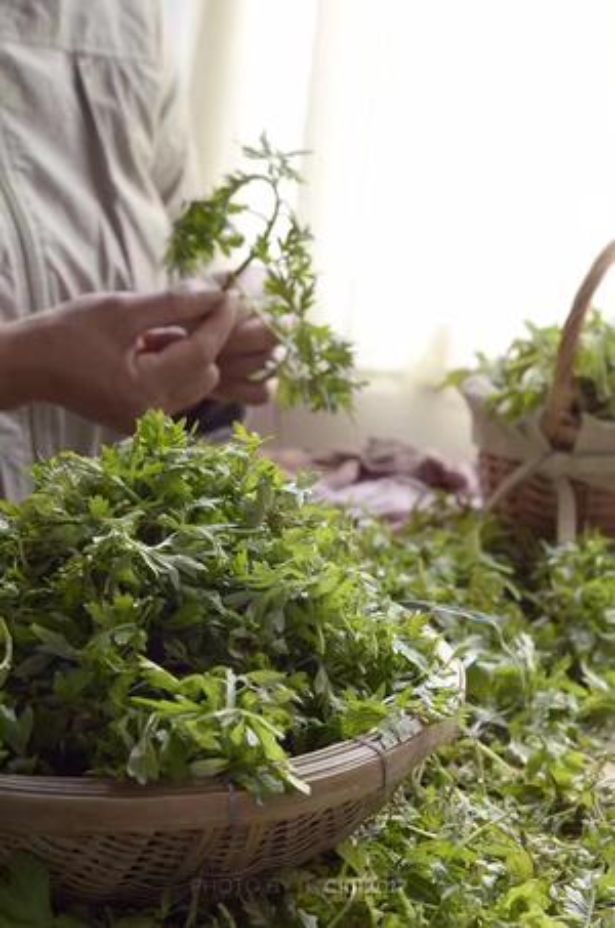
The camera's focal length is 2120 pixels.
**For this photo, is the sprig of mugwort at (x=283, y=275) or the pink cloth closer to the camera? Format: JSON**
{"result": "sprig of mugwort"}

